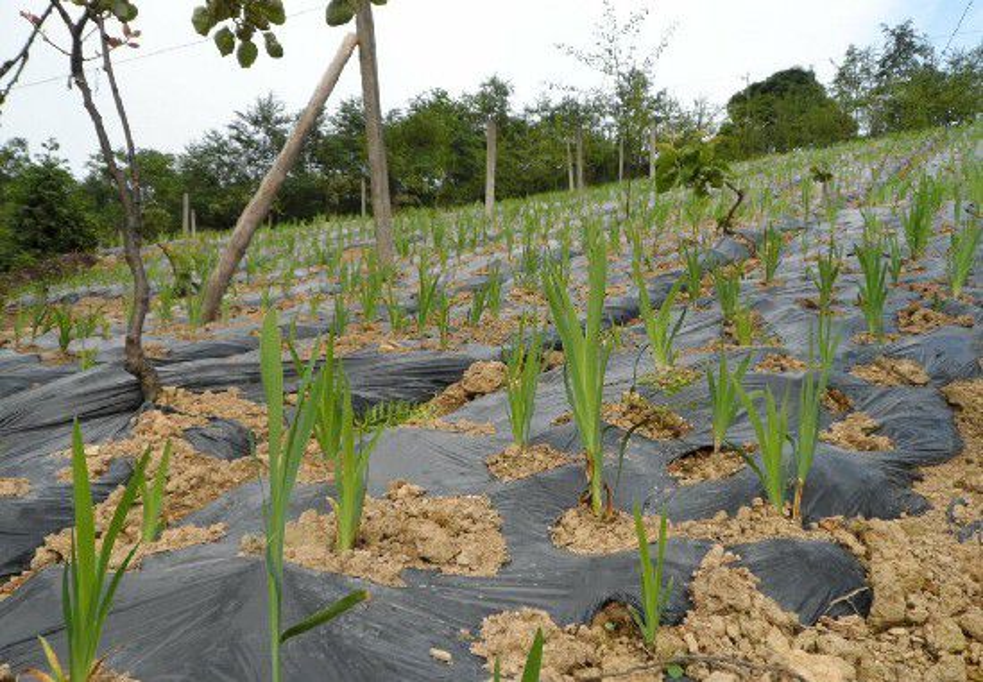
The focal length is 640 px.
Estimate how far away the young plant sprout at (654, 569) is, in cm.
92.0
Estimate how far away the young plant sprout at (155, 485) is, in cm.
128.0
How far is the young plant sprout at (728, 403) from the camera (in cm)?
143.3
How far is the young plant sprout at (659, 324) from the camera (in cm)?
207.0
